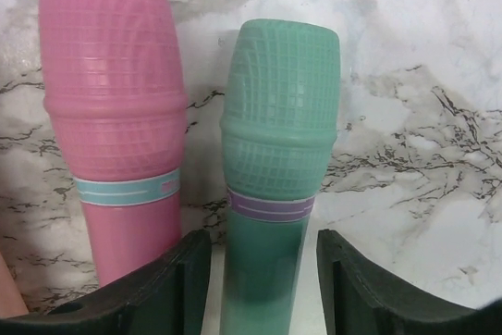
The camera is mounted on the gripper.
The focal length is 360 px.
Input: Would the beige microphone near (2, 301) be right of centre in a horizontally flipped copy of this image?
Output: Yes
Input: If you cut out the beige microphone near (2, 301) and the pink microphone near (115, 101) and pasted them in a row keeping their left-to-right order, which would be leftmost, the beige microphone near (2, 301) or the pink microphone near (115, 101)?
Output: The beige microphone
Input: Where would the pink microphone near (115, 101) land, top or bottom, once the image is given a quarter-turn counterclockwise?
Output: Bottom
